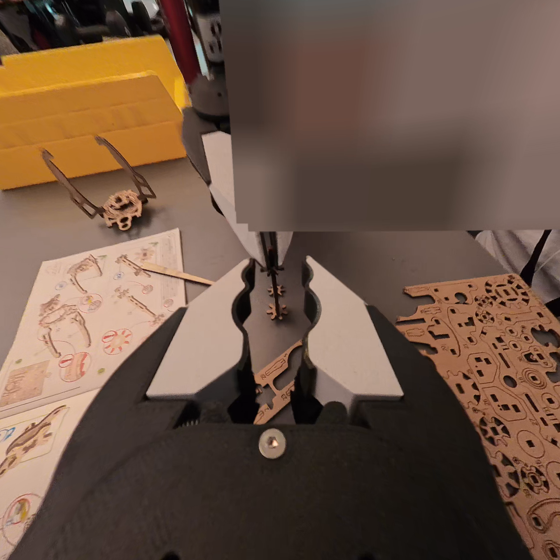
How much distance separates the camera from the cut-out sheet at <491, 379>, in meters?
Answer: 0.159 meters.
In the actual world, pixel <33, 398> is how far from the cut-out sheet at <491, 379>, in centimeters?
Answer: 32.0 centimeters.
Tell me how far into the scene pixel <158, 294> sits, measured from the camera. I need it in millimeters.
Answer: 216 millimeters.
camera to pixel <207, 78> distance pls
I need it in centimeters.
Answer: 17.2 centimeters.
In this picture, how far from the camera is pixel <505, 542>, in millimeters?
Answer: 41 millimeters.
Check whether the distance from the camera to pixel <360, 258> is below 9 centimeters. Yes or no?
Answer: No.
